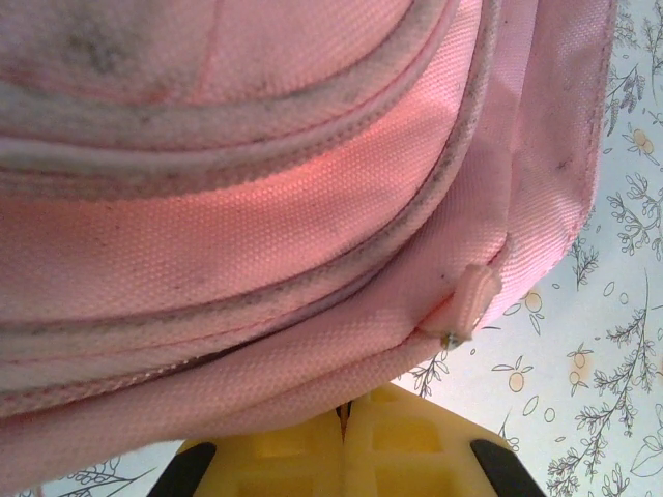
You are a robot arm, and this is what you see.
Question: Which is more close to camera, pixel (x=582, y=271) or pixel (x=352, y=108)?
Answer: pixel (x=352, y=108)

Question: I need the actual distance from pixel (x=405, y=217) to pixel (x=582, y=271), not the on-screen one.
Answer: 168 millimeters

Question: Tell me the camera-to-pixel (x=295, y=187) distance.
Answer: 64 millimeters

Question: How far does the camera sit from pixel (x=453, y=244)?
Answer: 73 millimeters

